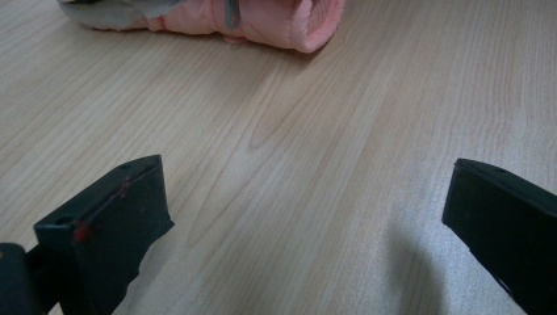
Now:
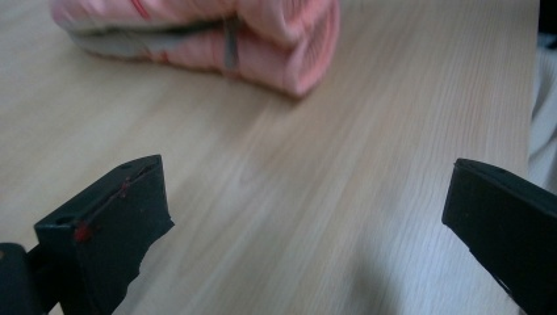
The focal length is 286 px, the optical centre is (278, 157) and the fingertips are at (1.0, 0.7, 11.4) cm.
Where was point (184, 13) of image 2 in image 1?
out of view
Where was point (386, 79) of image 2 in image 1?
[404, 31]
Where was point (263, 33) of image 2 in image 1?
out of view
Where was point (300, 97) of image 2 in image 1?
[310, 53]
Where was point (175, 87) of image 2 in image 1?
[175, 55]
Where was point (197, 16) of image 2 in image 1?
out of view
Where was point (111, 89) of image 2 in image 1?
[108, 62]
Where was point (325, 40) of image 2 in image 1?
out of view
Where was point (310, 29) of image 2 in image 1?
out of view
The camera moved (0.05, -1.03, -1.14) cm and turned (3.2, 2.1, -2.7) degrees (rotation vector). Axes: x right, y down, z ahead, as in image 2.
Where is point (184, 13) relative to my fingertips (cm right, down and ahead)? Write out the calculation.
In image 1: out of view, so can't triangulate
Depth ≈ 15.7 cm
Right of the camera = (x − centre x) × depth / focal length = (184 − 278) × 15.7 / 286 = -5.2 cm
Down from the camera = (y − centre y) × depth / focal length = (13 − 157) × 15.7 / 286 = -7.9 cm
From the fingertips = (right, down, depth) − fingertips = (-5.2, -7.9, 15.7) − (1.0, 0.7, 11.4) = (-6.2, -8.6, 4.3) cm
Between the fingers? no
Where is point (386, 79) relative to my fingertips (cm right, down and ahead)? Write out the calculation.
In image 1: (404, 31)
Lens distortion: small
Corrected for the turn = (404, 31) rotated by (-3.2, -2.1, 2.7) degrees = (394, 57)
Disparity in y = 57 − 79 = -22 px
Pixels from centre = 57 − 157 = -100 px
Depth = (focal length × move down − pixels from centre × move ahead) / disparity = (286 × (-1.03) − (-100) × (-1.14)) / (-22) = (-294.58 − 114) / (-22) = -408.58 / (-22) = 18.6 cm
Right of the camera = (x − centre x) × depth / focal length = (386 − 278) × 18.6 / 286 = 7.0 cm
Down from the camera = (y − centre y) × depth / focal length = (79 − 157) × 18.6 / 286 = -5.1 cm
From the fingertips = (right, down, depth) − fingertips = (7.0, -5.1, 18.6) − (1.0, 0.7, 11.4) = (6.0, -5.8, 7.2) cm
Between the fingers? no
